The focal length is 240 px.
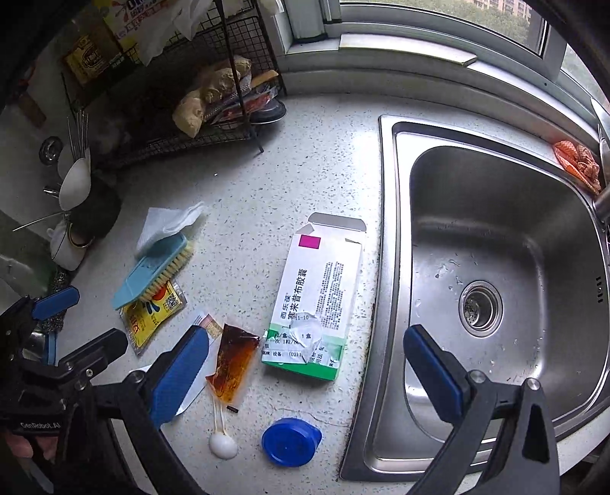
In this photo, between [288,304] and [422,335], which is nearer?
[422,335]

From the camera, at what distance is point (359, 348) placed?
0.17 metres

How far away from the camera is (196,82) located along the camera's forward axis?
0.772 ft

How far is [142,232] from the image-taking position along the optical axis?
0.777ft

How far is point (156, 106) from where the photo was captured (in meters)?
0.26

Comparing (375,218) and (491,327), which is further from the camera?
(491,327)

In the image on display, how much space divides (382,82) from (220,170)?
266 millimetres

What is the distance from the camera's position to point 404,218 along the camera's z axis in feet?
0.68

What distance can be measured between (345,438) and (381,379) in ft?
0.19

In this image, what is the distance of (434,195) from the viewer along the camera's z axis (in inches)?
12.50

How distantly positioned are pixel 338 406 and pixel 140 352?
21.6cm

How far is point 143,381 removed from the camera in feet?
0.20

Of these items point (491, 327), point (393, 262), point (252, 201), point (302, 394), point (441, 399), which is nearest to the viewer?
point (441, 399)

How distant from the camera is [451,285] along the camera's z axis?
1.159 ft

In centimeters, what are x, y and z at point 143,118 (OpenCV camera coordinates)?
(-27.4, -23.8, 26.6)

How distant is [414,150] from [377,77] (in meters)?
0.14

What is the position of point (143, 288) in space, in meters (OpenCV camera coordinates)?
(-0.165, 0.030, 0.193)

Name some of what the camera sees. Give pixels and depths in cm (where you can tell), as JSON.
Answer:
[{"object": "white spoon", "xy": [223, 444], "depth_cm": 15.3}, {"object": "brown sauce sachet", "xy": [233, 362], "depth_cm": 17.6}, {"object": "orange cloth", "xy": [576, 164]}, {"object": "white-green medicine box", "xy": [317, 305], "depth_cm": 16.6}, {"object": "blue cap", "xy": [292, 442], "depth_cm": 13.6}, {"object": "steel sink", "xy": [496, 244], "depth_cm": 35.0}]
